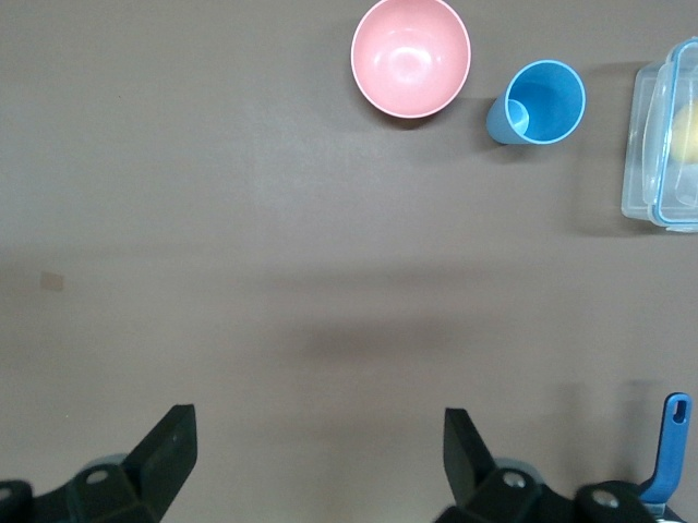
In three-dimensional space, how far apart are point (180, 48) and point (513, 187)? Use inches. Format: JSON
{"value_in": 18}

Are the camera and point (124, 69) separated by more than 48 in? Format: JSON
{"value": false}

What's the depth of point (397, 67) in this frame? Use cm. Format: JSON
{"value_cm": 52}

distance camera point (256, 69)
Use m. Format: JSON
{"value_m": 0.53}

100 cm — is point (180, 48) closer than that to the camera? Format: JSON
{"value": true}

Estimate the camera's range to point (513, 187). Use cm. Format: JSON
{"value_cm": 55}

